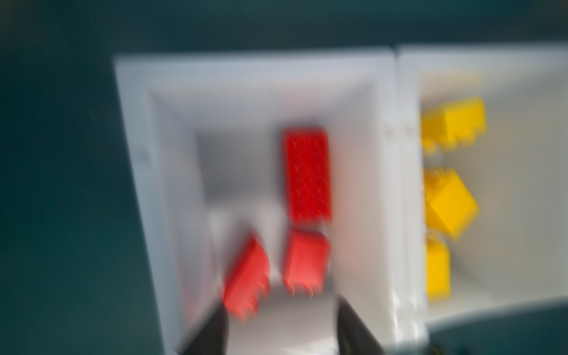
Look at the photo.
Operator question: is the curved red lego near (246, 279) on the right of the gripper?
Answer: no
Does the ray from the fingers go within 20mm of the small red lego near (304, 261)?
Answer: no
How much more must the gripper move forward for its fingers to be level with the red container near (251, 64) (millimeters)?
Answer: 40
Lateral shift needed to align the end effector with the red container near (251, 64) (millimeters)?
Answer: 11 left
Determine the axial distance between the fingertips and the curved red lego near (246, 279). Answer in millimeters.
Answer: 40
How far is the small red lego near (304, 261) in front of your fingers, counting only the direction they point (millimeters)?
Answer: 58
